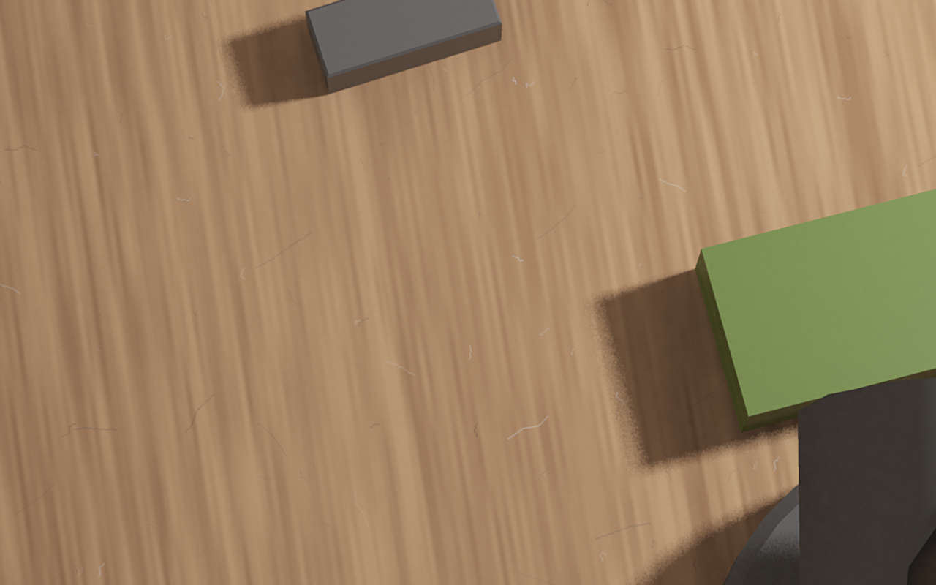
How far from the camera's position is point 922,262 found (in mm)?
979

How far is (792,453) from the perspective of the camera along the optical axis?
995mm

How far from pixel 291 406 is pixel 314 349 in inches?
0.68

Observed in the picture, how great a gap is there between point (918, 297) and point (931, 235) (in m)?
0.02

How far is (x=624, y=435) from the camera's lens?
3.265 feet

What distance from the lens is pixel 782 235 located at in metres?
0.98

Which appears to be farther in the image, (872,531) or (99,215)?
(99,215)

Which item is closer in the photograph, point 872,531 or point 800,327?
point 872,531

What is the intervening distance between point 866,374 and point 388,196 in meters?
0.14

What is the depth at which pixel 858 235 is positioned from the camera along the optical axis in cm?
98.1

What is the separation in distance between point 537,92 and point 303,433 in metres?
0.12

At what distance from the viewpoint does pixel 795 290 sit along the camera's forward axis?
978 millimetres

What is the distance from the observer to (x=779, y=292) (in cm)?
97.7

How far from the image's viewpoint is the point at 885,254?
38.58 inches

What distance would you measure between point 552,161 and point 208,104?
0.10 metres

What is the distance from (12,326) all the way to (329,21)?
0.12m

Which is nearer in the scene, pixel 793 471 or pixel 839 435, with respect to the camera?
pixel 839 435

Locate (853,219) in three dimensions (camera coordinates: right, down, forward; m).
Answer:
(0.105, -0.020, 0.982)

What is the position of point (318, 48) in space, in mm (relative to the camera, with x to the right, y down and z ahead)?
(-41, -67, 999)

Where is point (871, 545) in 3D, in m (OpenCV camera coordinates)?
(0.093, 0.058, 0.831)

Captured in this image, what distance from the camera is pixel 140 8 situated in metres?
1.02
